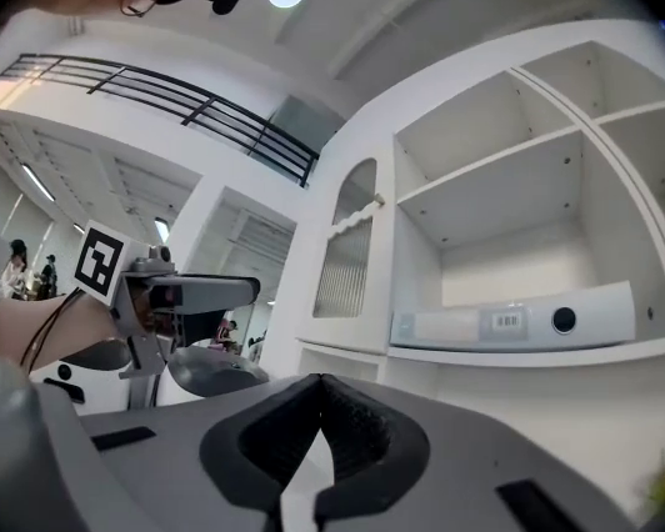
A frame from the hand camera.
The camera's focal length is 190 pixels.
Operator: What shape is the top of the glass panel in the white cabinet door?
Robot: A rounded arch
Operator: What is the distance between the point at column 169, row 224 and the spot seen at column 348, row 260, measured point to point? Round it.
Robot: about 325 cm
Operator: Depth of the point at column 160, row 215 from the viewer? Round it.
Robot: about 225 cm
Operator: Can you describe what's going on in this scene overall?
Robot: The view looks up from a gripper with black fingers towards a tall white cabinet with open shelves and a glass-panelled door. On the left, a person's arm is next to another gripper-like device with a black-and-white square marker on it. Behind that is a bright, high-ceilinged room with a black-railed balcony and a few people in the distance.
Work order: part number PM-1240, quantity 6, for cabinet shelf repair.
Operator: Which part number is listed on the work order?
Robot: The part number listed is PM-1240.
